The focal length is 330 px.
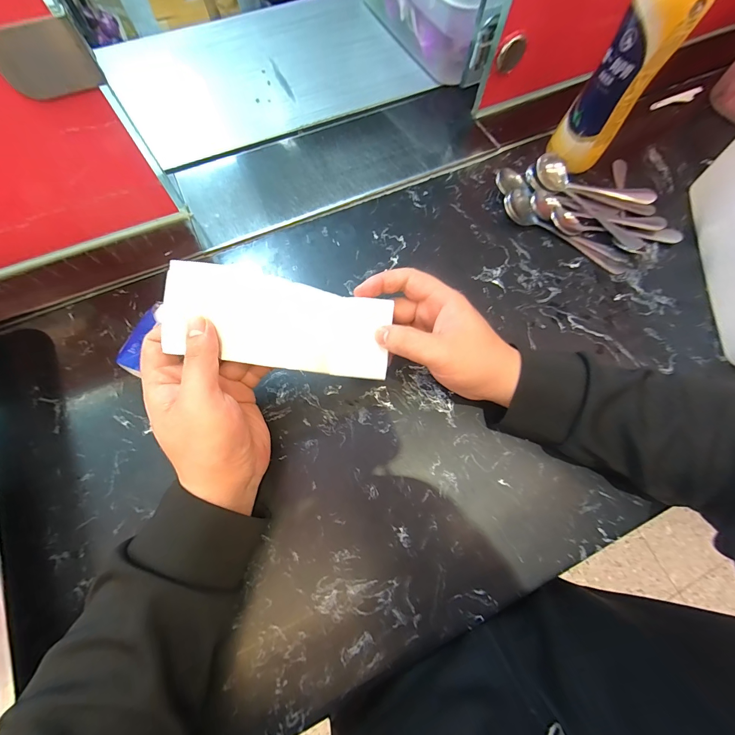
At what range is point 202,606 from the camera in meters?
0.230

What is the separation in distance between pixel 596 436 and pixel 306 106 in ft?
1.776

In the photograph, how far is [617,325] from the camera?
376mm

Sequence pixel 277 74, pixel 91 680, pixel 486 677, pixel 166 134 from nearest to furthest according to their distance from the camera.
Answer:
1. pixel 91 680
2. pixel 486 677
3. pixel 166 134
4. pixel 277 74

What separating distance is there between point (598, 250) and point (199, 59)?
24.45 inches

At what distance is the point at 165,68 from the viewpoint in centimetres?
47.9

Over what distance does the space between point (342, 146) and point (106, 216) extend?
293 millimetres

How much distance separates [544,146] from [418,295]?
1.132ft

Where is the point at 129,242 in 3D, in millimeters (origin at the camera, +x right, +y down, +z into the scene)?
(-285, -150, 399)

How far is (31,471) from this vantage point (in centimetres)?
30.6

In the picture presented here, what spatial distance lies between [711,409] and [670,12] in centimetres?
33.8

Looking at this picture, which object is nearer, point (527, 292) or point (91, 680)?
point (91, 680)

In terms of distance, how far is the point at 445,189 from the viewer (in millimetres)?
432

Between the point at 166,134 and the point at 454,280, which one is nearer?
the point at 454,280

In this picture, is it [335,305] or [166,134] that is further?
[166,134]

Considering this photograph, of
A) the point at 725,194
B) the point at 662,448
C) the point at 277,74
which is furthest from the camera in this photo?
the point at 277,74

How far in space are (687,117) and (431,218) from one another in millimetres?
442

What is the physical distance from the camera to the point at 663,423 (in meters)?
0.263

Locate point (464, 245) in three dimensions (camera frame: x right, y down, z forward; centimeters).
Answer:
(11.8, -14.8, 40.6)

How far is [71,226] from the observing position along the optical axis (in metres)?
0.357

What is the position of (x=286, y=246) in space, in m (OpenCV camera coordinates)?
(-0.097, -0.144, 0.399)

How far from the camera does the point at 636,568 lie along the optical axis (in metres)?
1.300

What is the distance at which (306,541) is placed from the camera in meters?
0.299
